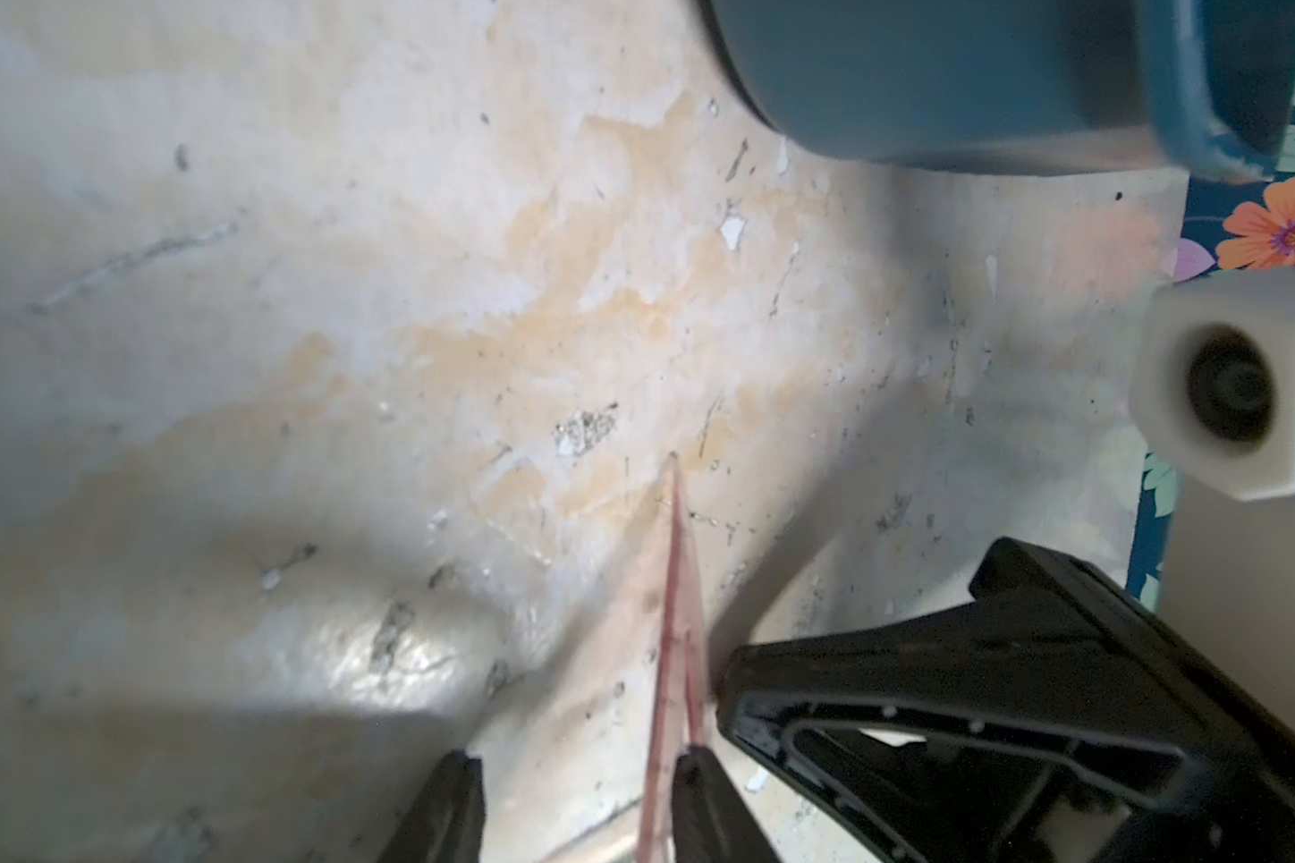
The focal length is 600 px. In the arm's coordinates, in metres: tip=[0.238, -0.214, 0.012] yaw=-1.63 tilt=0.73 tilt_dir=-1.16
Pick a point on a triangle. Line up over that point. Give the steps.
Triangle: at (677, 631)
Where the gripper would land: (585, 773)
Gap right in the picture ≈ 0.027 m
Gap up in the picture ≈ 0.012 m
Picture right, in the arm's axes = (cos(yaw), sin(yaw)) = (cos(-1.63), sin(-1.63)) = (-0.059, -0.998)
Picture up, in the arm's axes = (-sin(yaw), cos(yaw)) = (0.998, -0.059)
Move = gap right × picture right + gap up × picture up = 0.027 × (-0.059, -0.998) + 0.012 × (0.998, -0.059) = (0.010, -0.028) m
Target = tip + move = (0.238, -0.214) + (0.010, -0.028) = (0.248, -0.242) m
Distance to move = √(0.010² + (-0.028)²) = 0.030 m
Already lined up (within 0.02 m)? 0.030 ≥ 0.02, so no
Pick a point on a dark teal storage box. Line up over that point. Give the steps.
Dark teal storage box: at (962, 38)
Where the gripper would land: (585, 773)
Gap right in the picture ≈ 0.037 m
Gap up in the picture ≈ 0.100 m
Picture right, in the arm's axes = (cos(yaw), sin(yaw)) = (cos(-1.63), sin(-1.63)) = (-0.059, -0.998)
Picture up, in the arm's axes = (-sin(yaw), cos(yaw)) = (0.998, -0.059)
Move = gap right × picture right + gap up × picture up = 0.037 × (-0.059, -0.998) + 0.100 × (0.998, -0.059) = (0.098, -0.043) m
Target = tip + move = (0.238, -0.214) + (0.098, -0.043) = (0.336, -0.257) m
Distance to move = √(0.098² + (-0.043)²) = 0.107 m
Already lined up (within 0.02 m)? 0.107 ≥ 0.02, so no
